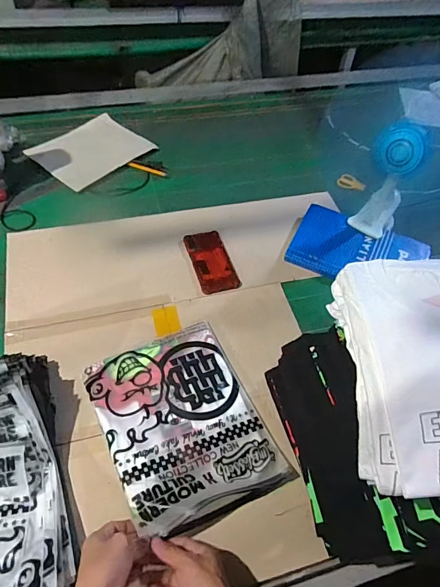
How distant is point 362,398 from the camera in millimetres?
436

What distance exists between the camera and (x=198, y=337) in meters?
0.719

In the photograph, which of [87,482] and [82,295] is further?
[82,295]

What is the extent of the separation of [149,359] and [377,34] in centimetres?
190.4

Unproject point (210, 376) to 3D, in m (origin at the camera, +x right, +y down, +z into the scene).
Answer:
(-0.017, 0.144, 0.672)

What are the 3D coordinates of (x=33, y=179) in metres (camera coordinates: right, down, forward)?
(-0.448, -0.269, 0.978)

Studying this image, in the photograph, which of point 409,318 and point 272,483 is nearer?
point 409,318

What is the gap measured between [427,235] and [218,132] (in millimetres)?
619

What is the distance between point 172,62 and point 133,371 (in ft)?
5.053

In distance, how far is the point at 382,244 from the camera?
0.881 meters

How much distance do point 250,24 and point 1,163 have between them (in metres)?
1.191

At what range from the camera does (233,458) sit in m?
0.588

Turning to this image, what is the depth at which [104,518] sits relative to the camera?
54.7 cm

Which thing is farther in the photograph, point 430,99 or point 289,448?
point 430,99

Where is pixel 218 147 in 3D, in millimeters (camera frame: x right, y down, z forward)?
(-3, -390, 1109)

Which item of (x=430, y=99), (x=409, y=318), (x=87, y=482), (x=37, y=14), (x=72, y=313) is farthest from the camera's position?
(x=37, y=14)

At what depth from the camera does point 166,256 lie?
2.793ft

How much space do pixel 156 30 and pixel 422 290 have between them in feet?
5.518

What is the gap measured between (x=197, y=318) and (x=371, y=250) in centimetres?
40.6

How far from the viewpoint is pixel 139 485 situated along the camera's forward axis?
53.9 centimetres

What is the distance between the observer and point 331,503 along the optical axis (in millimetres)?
519

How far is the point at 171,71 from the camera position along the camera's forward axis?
176.2 centimetres

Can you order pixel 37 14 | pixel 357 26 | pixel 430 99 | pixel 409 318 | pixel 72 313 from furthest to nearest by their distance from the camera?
pixel 357 26 → pixel 37 14 → pixel 430 99 → pixel 72 313 → pixel 409 318
